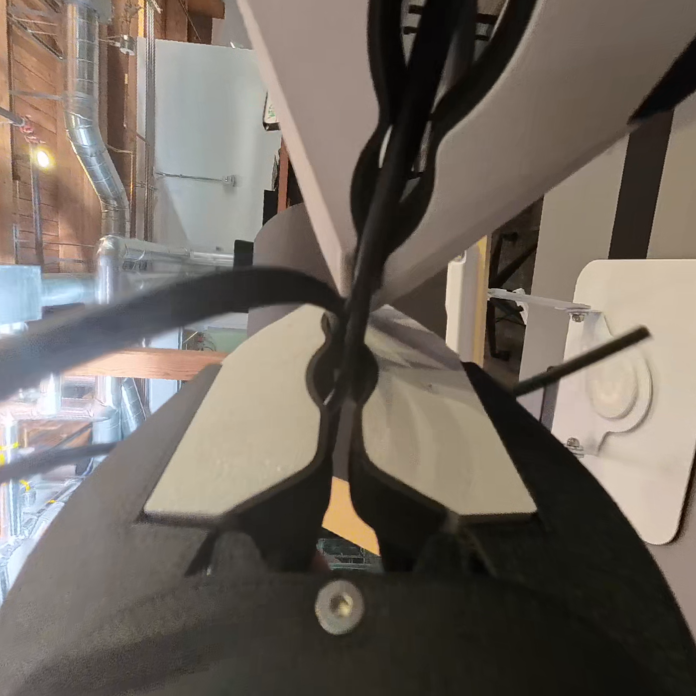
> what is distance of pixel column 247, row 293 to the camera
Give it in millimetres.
Pixel column 247, row 293 sits about 68mm away.
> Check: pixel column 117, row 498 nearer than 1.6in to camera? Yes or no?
no
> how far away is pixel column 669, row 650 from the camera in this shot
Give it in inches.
Looks like 2.0in.
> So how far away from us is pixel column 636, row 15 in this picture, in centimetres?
I'd say 4.5cm.
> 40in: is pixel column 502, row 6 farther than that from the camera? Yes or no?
yes
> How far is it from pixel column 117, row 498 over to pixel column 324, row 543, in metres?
Straight line: 5.499m.
